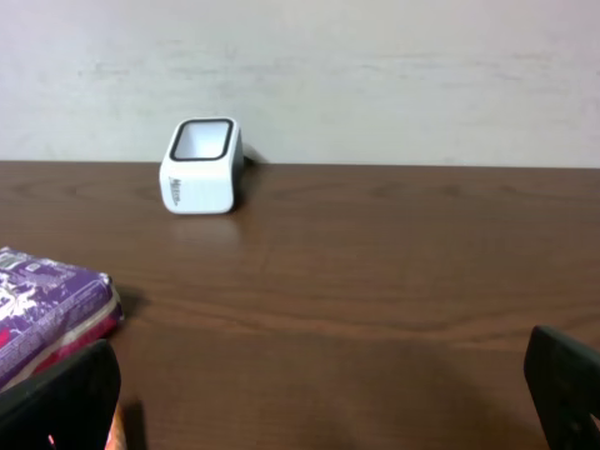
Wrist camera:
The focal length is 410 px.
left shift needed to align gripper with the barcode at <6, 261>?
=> yes
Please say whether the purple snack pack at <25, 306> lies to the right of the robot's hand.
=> no
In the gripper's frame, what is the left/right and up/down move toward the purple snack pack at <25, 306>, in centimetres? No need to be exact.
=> 20 cm to the left / 10 cm down
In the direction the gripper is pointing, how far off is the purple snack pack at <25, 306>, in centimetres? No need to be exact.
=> 16 cm
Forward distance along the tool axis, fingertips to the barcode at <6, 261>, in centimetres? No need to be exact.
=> 22 cm
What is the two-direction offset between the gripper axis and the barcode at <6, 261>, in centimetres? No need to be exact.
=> 25 cm to the left / 10 cm down
